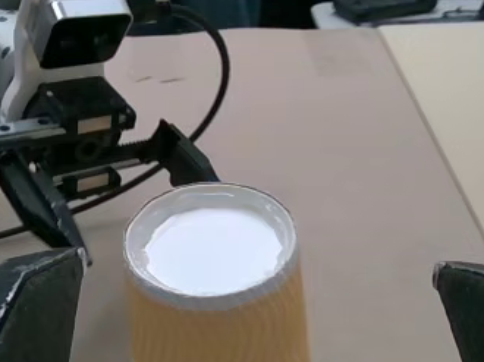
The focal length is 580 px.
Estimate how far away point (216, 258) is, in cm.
21.1
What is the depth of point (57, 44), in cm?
27.6
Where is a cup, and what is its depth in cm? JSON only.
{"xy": [222, 361], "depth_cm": 21.0}
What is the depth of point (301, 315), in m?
0.227
